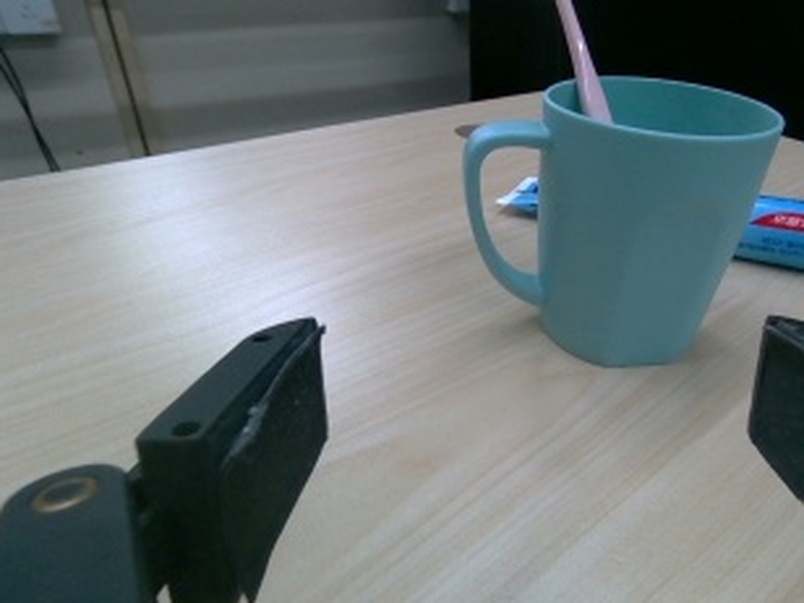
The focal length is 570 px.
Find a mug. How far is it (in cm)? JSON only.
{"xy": [635, 215], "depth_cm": 19.4}
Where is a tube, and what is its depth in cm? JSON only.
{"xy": [787, 231], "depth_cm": 30.3}
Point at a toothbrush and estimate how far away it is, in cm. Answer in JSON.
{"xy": [580, 58], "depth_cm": 23.0}
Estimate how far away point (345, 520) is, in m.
0.171
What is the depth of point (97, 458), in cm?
18.5
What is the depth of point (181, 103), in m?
1.286
